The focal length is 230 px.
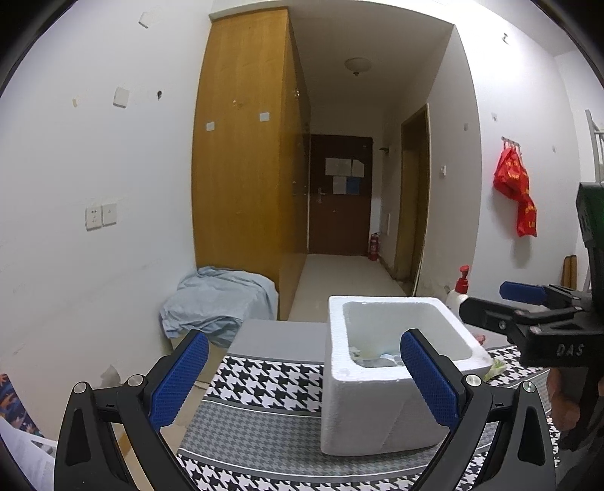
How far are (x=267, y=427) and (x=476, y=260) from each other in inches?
60.84

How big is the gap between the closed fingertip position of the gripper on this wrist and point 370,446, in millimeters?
226

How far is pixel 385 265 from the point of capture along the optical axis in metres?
3.399

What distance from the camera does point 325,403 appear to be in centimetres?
23.8

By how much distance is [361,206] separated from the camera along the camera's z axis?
3767 millimetres

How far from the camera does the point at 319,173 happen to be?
3675 millimetres

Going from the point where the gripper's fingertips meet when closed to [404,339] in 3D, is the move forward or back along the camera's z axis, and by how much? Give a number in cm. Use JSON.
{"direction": "back", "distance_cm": 2.6}

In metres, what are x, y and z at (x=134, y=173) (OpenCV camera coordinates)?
(-0.791, -0.415, 0.815)

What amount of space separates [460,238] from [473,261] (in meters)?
0.237

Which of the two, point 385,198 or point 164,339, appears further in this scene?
point 385,198

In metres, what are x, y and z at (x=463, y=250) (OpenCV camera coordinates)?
(1.121, -0.082, 1.356)

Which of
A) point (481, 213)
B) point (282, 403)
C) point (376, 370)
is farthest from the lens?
point (481, 213)

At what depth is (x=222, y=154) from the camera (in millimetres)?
1283

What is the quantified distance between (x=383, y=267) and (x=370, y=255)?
0.425 m

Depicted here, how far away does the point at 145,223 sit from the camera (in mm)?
947

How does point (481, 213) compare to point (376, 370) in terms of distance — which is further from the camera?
point (481, 213)

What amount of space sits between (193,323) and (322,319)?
122.6cm

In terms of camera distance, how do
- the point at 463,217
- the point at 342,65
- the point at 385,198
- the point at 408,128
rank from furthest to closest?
the point at 385,198 → the point at 408,128 → the point at 342,65 → the point at 463,217

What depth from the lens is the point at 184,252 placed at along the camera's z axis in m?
1.354

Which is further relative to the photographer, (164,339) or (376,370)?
(164,339)

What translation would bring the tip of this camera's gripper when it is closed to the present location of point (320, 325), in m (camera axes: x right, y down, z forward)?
(0.041, 0.121, 0.432)

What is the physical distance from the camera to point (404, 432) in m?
0.201

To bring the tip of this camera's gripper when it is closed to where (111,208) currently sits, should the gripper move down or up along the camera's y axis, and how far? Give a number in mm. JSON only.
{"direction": "up", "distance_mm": 263}

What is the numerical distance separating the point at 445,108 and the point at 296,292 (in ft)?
7.758

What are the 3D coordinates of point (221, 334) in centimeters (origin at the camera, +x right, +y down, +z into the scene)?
(-39.7, 34.7, 103.5)

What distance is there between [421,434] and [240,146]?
4.940 ft

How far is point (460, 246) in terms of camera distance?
1.397m
